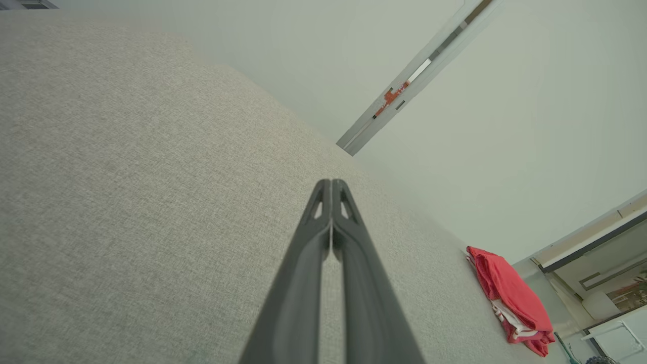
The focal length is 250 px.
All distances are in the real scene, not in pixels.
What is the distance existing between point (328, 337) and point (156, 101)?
294 millimetres

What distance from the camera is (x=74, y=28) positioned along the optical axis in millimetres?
267

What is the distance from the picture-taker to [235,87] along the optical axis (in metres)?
0.398

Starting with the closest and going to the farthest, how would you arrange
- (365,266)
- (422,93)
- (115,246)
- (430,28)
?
(365,266) < (115,246) < (430,28) < (422,93)

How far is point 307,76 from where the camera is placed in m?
0.745

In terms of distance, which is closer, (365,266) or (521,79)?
(365,266)

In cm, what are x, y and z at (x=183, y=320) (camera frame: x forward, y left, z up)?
(16.2, 9.4, -10.0)

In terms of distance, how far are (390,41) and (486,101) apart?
0.351m

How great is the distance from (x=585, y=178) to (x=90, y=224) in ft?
4.302

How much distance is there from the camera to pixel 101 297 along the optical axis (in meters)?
0.143

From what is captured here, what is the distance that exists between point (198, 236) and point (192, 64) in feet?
0.936

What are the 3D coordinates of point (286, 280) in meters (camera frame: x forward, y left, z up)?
(0.061, 0.009, -0.027)

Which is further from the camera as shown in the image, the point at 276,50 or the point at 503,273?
the point at 276,50

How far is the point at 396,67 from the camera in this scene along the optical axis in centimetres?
71.7

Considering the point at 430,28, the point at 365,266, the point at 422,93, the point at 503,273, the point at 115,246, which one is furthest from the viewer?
the point at 422,93

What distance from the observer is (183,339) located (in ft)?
0.514

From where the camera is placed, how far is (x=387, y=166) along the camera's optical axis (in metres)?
0.882

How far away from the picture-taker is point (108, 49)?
0.900ft

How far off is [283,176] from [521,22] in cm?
77.4

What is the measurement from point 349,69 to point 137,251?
2.279ft

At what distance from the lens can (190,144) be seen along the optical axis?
0.253m

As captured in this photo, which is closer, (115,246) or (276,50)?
(115,246)

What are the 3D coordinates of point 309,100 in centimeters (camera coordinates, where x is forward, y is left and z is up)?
(78.3, 4.4, 22.8)
